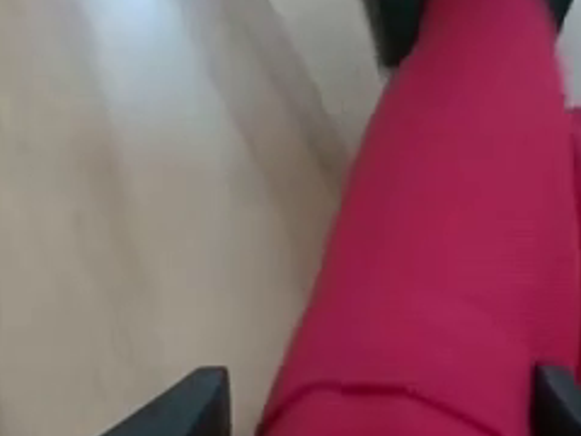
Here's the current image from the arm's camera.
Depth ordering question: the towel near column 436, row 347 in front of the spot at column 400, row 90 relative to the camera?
Yes

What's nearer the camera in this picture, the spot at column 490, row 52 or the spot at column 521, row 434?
The spot at column 521, row 434

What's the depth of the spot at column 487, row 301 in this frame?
Approximately 4.0 inches

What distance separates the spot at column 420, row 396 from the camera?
Approximately 3.5 inches

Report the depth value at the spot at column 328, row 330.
Approximately 3.9 inches

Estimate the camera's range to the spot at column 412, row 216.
Approximately 4.3 inches

